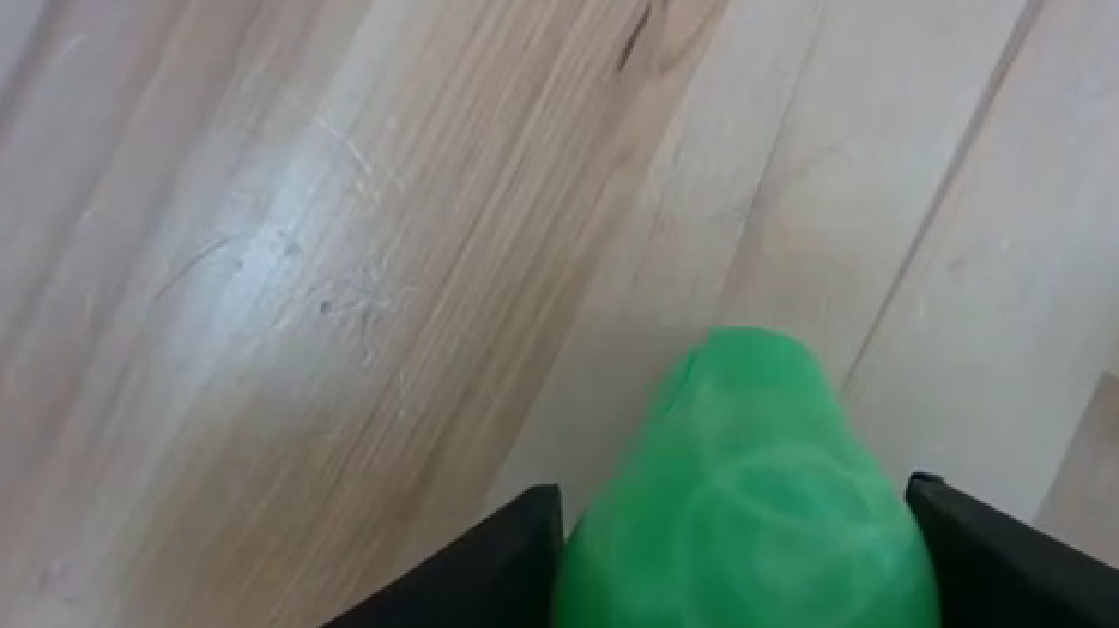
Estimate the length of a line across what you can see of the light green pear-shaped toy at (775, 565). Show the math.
True size: about 4.0 cm
Edges: (561, 565), (930, 565)
Apparent size = 930 - 561 = 369 px
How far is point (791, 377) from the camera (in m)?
0.099
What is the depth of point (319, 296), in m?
0.108
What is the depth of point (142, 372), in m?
0.104
